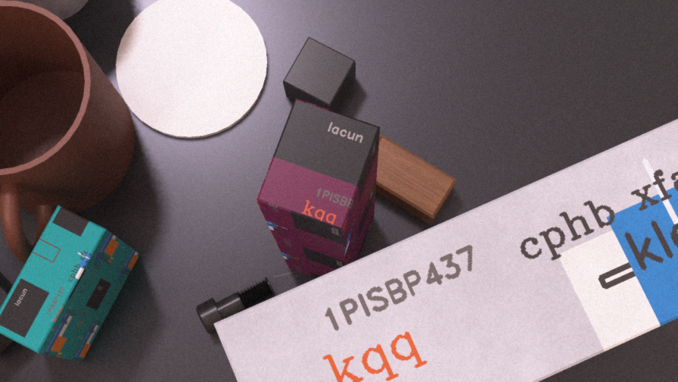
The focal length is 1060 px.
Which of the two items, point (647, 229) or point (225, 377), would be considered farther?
point (225, 377)

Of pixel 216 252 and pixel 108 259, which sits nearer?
pixel 108 259

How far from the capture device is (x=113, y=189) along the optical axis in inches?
24.94

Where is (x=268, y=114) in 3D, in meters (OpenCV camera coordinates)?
(-0.043, -0.046, 0.641)

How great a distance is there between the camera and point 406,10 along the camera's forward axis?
2.144 feet

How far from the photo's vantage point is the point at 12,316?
1.746 ft

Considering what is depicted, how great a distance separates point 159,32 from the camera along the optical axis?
64.9 centimetres

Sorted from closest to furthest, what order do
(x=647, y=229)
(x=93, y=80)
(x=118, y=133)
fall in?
(x=647, y=229) < (x=93, y=80) < (x=118, y=133)

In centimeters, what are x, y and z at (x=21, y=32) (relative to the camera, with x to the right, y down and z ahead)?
(-17.4, -8.6, 58.2)

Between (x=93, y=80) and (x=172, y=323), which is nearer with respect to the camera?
(x=93, y=80)

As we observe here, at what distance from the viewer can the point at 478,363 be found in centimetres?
32.3

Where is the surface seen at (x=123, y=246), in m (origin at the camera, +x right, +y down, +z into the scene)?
(-0.118, 0.031, 0.586)

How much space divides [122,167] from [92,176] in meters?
0.036

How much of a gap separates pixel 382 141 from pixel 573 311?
298mm

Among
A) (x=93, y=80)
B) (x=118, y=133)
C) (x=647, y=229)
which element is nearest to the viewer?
(x=647, y=229)

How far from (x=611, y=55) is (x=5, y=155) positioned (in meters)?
0.369

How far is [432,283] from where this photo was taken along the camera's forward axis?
329 mm

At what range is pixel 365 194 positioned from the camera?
483 millimetres

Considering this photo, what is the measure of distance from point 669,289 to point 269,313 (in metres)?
0.123

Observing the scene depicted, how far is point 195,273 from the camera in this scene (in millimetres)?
622

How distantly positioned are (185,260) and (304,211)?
21.5 centimetres

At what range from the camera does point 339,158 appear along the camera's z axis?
43.0 cm

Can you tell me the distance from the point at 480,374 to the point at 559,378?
0.981 feet
